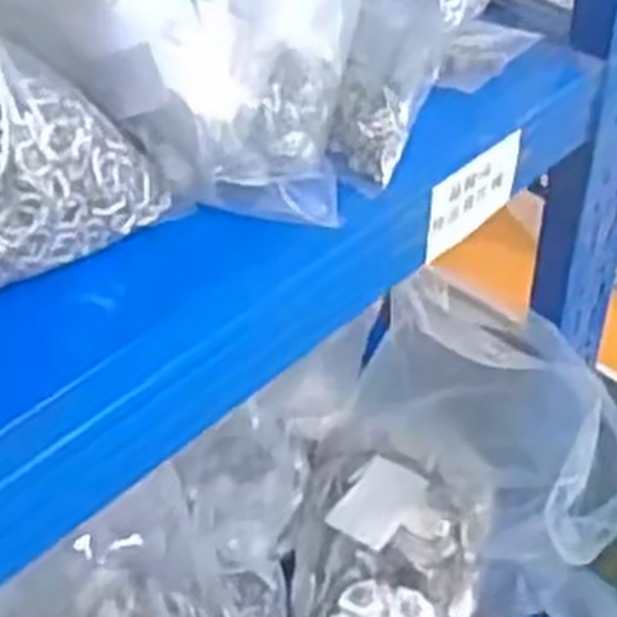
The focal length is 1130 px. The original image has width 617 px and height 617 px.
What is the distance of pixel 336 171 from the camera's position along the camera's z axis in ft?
1.869

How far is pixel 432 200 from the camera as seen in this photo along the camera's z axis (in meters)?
0.582

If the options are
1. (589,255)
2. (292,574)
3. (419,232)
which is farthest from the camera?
(292,574)

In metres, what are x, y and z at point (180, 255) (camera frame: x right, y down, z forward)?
(-0.062, -0.026, 0.545)

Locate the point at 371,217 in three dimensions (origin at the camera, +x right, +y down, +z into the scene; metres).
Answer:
(0.031, -0.046, 0.559)

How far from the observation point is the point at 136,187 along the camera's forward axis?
53.8 centimetres

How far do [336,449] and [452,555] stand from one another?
13.2cm

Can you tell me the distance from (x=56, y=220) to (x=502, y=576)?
1.777ft

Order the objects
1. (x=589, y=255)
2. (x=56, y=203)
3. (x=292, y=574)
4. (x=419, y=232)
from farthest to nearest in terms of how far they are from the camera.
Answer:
1. (x=292, y=574)
2. (x=589, y=255)
3. (x=419, y=232)
4. (x=56, y=203)

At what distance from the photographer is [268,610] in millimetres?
886

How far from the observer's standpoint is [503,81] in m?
0.636

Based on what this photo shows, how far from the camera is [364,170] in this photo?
570 mm

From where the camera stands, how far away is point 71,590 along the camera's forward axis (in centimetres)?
84.2

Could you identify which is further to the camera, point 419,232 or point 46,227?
point 419,232

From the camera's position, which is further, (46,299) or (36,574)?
(36,574)

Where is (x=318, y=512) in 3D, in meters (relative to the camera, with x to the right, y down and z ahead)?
(0.009, 0.165, 0.933)

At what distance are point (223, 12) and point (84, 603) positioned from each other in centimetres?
48.9

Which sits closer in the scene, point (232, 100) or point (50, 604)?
point (232, 100)

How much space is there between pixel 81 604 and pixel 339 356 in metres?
0.287

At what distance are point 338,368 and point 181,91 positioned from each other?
0.463m

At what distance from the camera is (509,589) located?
88.9cm

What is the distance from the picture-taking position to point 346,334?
3.160 feet

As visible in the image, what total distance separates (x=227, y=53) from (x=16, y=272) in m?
0.141
